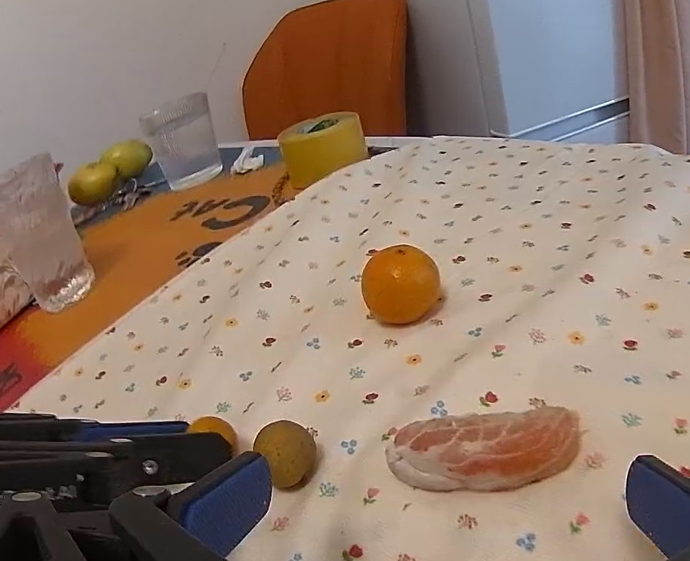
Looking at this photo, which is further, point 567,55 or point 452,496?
point 567,55

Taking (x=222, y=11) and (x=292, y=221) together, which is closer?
(x=292, y=221)

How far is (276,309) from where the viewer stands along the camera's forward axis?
336mm

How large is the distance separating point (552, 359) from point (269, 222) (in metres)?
0.26

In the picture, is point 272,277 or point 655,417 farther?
point 272,277

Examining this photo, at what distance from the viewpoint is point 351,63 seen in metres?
1.08

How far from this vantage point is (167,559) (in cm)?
6.9

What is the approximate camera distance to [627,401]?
20.2 centimetres

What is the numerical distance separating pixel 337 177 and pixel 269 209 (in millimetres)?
77

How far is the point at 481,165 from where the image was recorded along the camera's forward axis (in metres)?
0.46

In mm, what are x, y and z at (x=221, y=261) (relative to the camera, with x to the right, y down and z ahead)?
(-91, -14, 407)

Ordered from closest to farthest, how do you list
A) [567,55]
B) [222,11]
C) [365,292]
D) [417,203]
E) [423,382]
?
1. [423,382]
2. [365,292]
3. [417,203]
4. [567,55]
5. [222,11]

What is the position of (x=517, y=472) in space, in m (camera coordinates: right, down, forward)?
(0.058, 0.066, 0.181)

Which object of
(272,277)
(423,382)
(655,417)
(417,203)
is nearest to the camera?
(655,417)

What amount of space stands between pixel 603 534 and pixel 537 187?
28.9cm

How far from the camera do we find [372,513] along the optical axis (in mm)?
198

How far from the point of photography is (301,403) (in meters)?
0.26

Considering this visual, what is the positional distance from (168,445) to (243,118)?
120.7 centimetres

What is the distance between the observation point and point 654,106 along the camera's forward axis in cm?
100.5

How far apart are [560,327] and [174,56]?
3.868 ft

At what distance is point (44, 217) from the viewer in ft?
1.42

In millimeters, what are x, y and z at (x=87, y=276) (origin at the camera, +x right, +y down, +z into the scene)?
(-233, -7, 474)

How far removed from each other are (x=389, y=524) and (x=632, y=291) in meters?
0.17
